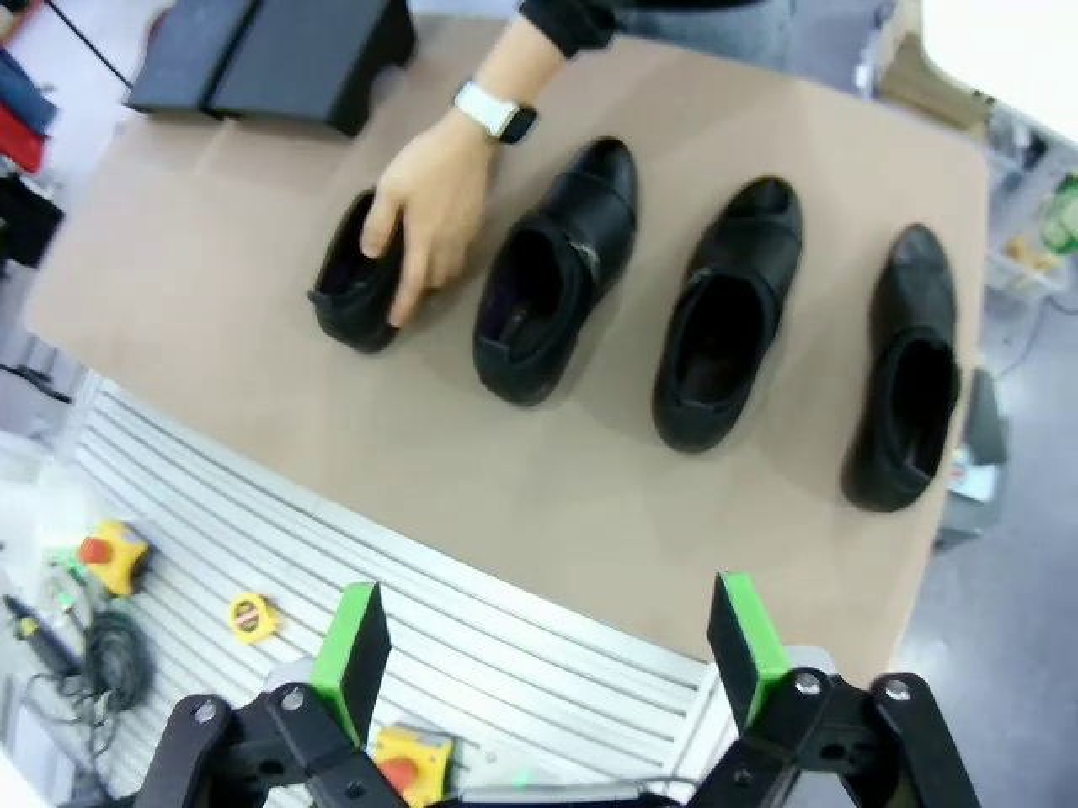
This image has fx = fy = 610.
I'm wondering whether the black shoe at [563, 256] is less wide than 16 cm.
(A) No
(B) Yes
B
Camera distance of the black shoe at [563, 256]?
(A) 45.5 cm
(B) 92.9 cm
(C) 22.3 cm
A
